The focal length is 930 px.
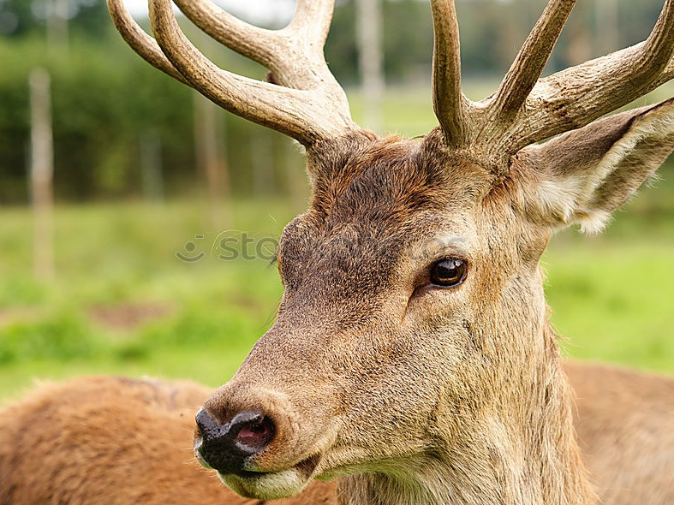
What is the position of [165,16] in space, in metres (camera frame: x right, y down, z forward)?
(-0.53, -0.72, 2.83)

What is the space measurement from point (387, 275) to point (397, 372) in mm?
282

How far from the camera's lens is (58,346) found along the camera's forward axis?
10.2 meters

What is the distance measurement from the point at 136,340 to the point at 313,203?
8008 millimetres

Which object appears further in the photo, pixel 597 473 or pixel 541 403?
pixel 597 473

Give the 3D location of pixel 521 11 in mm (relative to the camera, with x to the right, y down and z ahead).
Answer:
(6953, -9065, 34987)

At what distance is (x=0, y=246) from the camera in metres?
19.8

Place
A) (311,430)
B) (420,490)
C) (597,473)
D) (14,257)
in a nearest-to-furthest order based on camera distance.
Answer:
(311,430), (420,490), (597,473), (14,257)

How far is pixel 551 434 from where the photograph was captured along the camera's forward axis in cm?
311

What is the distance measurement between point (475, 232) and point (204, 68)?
1005 mm

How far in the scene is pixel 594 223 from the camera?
319 centimetres

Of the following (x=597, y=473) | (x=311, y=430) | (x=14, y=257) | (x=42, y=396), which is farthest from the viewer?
(x=14, y=257)

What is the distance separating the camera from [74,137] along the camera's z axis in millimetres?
26340

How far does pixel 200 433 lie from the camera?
2.41 metres

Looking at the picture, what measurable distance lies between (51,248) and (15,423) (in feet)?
52.6

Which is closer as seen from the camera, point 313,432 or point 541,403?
point 313,432

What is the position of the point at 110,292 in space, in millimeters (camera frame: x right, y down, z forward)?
(-3345, 587, 13617)

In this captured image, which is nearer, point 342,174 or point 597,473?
point 342,174

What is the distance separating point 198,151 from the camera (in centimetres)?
2629

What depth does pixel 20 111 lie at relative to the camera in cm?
2605

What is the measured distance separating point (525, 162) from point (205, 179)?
76.1 feet

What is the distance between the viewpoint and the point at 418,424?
8.85 ft

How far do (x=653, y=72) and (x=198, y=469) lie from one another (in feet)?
7.30
